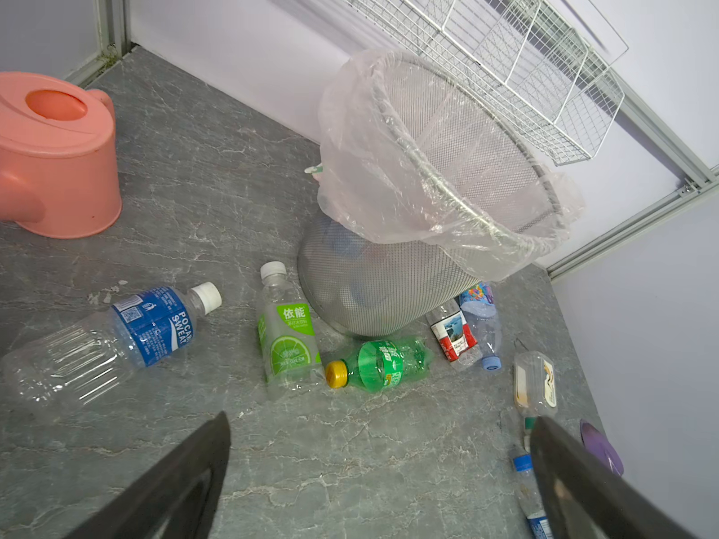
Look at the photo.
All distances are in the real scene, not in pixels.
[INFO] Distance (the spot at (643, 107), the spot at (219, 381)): 84.1 cm
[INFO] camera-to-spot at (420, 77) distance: 38.4 cm
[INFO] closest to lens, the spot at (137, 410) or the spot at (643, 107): the spot at (137, 410)
